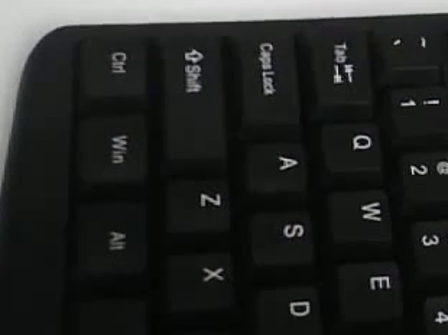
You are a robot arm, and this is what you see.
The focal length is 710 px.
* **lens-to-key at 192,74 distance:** 7 inches
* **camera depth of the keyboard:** 7 inches
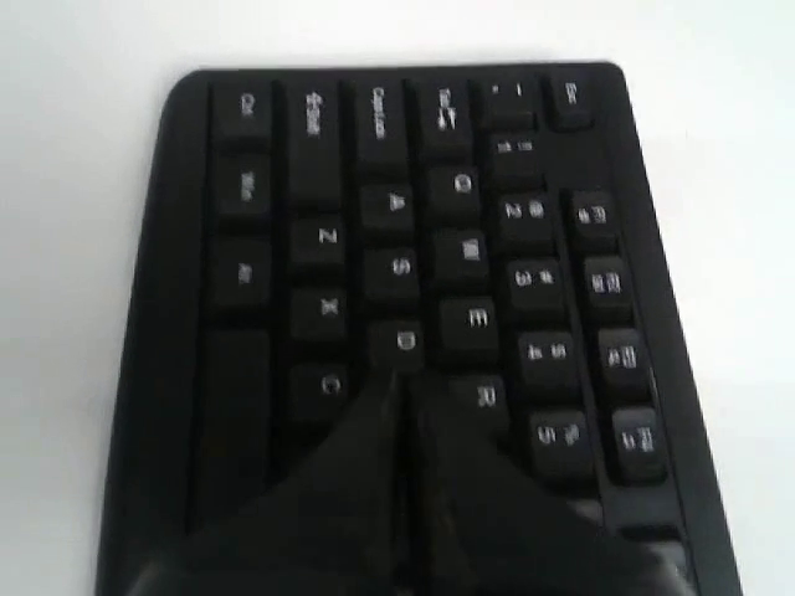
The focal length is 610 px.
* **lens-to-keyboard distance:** 7 inches
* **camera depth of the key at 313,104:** 7 inches
